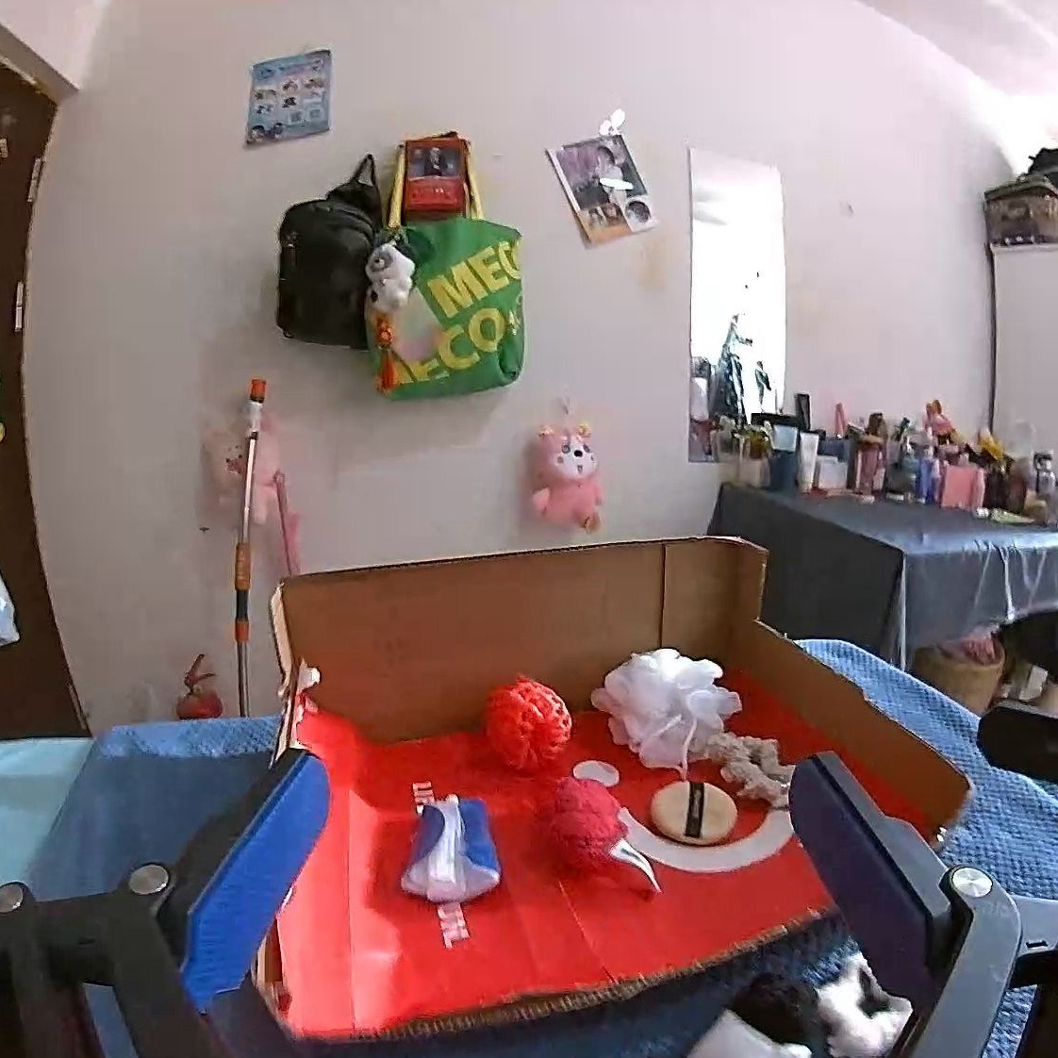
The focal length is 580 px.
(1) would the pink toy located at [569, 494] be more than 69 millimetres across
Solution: Yes.
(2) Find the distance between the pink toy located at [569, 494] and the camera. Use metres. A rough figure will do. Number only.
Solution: 1.30
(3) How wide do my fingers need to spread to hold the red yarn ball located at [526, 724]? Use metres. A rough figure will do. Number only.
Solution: 0.06
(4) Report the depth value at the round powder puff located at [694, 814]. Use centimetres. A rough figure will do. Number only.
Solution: 32
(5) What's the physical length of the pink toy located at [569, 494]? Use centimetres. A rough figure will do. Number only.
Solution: 22
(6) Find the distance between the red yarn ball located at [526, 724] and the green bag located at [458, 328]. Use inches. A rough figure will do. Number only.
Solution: 37
